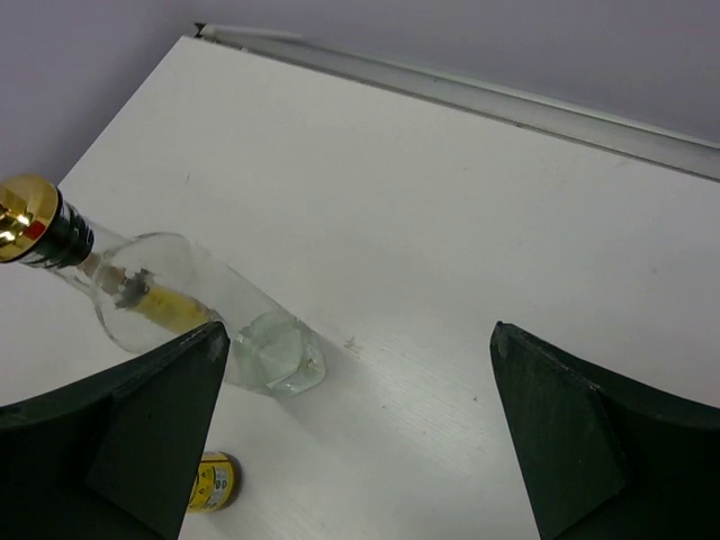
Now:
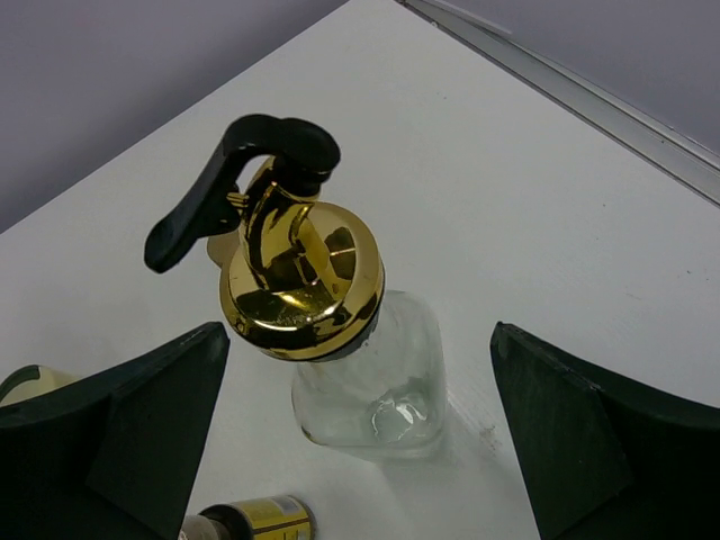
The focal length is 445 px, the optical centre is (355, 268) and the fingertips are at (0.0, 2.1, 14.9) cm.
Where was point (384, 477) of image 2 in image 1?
[284, 408]
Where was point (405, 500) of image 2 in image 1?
[312, 427]
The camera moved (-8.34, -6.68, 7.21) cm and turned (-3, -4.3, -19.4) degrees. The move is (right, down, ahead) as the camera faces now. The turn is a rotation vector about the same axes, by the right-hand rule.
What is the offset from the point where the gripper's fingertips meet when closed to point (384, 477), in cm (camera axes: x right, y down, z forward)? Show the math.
Match in image 1: (284, 408)
Lens distortion: small
Without the rotation = (284, 408) rotated by (3, 4.3, 19.4) degrees = (281, 357)
Shift in y = 357 - 477 = -120 px
Pixels from centre = 357 - 268 = 89 px
Depth = (focal length * move down - pixels from centre * move ahead) / shift = (445 * (-6.68) - 89 * 7.21) / (-120) = (-2972.6 - 641.69) / (-120) = -3614.29 / (-120) = 30.1 cm
Right of the camera: about 1.9 cm
Down from the camera: about 14.3 cm
Offset = (right, down, depth) - fingertips = (1.9, 14.3, 30.1) - (0.0, 2.1, 14.9) = (1.9, 12.2, 15.2) cm
Is that point where the fingertips would close? no
